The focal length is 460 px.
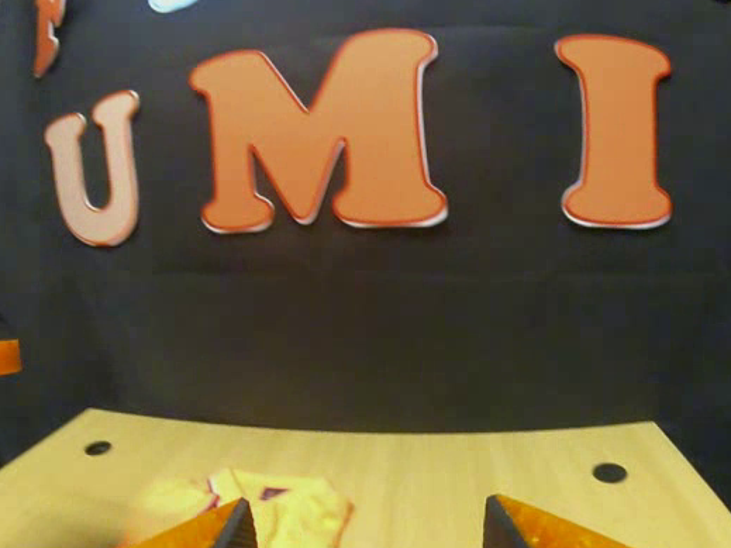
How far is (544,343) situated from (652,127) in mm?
377

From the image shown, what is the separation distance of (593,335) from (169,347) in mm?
684

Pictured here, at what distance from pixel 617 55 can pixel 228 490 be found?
833mm

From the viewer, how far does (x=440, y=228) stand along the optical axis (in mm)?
582

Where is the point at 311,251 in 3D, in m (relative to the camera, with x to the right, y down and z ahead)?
(-0.074, -0.036, 0.625)

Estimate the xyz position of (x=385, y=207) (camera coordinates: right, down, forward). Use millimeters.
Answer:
(26, -99, 586)

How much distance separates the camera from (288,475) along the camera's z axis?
1.895 ft

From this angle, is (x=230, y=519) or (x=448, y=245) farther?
(x=448, y=245)

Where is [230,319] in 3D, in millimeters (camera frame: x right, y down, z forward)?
(-213, 78, 685)

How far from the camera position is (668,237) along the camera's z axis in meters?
0.520

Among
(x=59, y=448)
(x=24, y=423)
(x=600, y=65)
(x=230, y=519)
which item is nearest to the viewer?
(x=230, y=519)

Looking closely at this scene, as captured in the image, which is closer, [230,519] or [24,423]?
[230,519]

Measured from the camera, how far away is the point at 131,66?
0.593 metres

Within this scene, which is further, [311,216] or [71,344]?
[71,344]

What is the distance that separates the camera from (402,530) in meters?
0.444

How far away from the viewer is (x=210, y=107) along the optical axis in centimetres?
58.8

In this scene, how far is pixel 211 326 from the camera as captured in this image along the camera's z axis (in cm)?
69.5

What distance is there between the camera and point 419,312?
623 millimetres

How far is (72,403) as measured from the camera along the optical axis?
2.597ft

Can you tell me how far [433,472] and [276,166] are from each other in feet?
1.729

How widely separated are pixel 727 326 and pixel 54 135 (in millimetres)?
1195

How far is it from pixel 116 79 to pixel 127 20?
0.421ft

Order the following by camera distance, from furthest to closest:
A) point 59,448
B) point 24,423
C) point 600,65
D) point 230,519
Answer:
1. point 24,423
2. point 59,448
3. point 600,65
4. point 230,519
